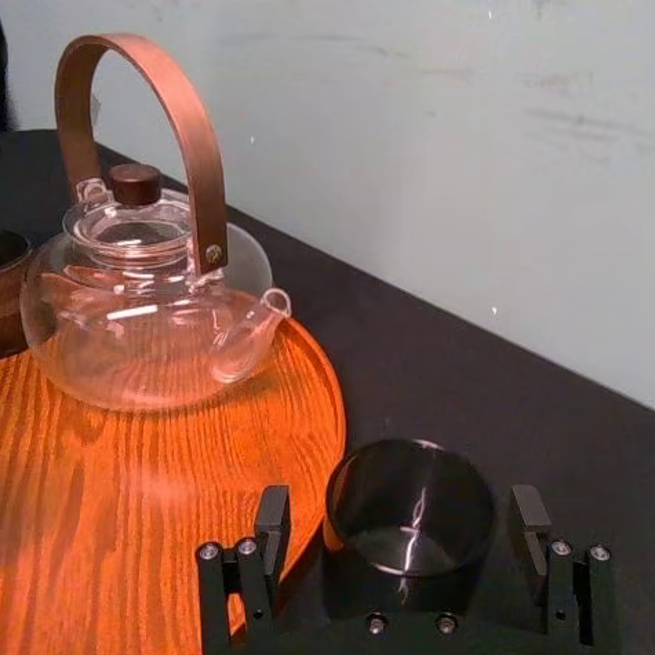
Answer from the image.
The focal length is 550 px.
The actual length of the teapot at (152,309) is close to nineteen centimetres.
The image puts the tray at (97,502) at a depth of twenty-six centimetres.
The estimated depth of the teapot at (152,309) from the camera is twenty-eight centimetres.
